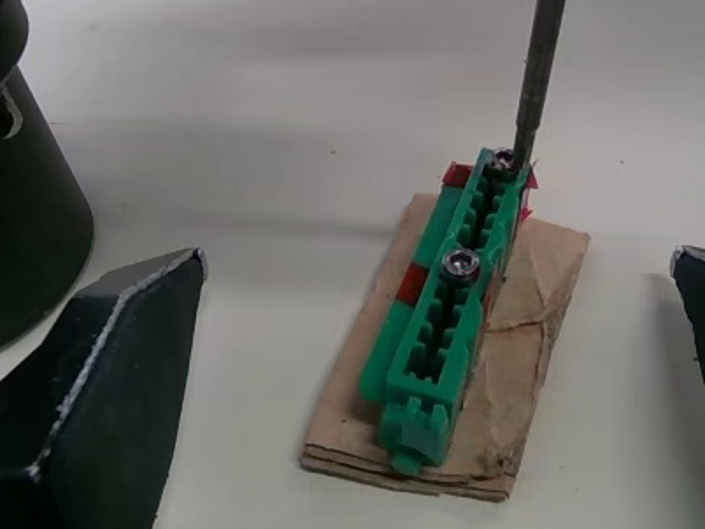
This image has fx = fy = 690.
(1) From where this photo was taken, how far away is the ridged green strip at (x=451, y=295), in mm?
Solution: Estimated at 90 mm.
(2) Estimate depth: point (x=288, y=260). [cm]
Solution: Estimated at 11.0 cm.
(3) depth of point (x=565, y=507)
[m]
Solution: I'd say 0.082 m.
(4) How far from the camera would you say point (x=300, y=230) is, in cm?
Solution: Maybe 11.4 cm.
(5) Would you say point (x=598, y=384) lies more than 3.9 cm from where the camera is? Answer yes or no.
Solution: yes
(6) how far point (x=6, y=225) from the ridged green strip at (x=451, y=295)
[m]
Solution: Looks like 0.062 m.
